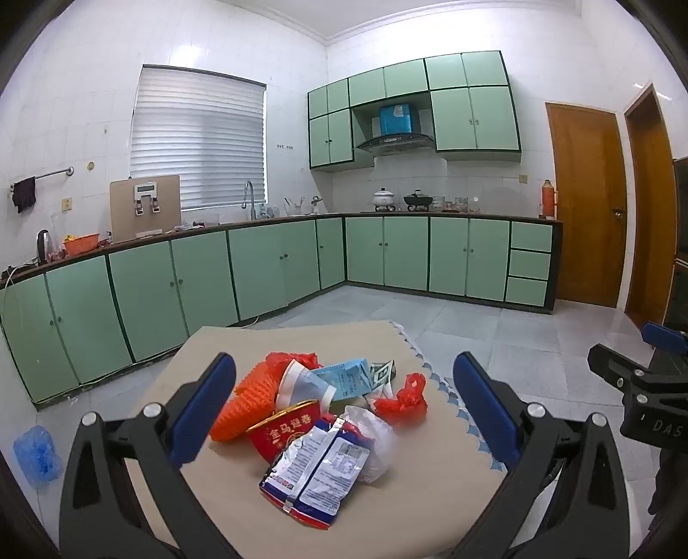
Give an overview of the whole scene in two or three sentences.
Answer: A tan-covered table in the foreground holds a heap of mixed wrappers, bags and a cup, with gripper jaws on both sides. Behind it, green cabinets run along the white-tiled walls beneath a dark counter, with a range hood above the cooking area. Brown wooden doors stand on the right and a window is on the left.
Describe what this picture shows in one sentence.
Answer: Dark gripper jaws with blue pads face a table holding a pile of crumpled packaging and a paper cup in a kitchen with green cabinets.
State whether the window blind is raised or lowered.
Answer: Lowered
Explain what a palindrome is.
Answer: A palindrome is a word or phrase that reads the same forwards and backwards.
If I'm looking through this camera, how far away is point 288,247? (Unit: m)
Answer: 2.19 m
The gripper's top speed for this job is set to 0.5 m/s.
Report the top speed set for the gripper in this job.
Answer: 0.5 m/s
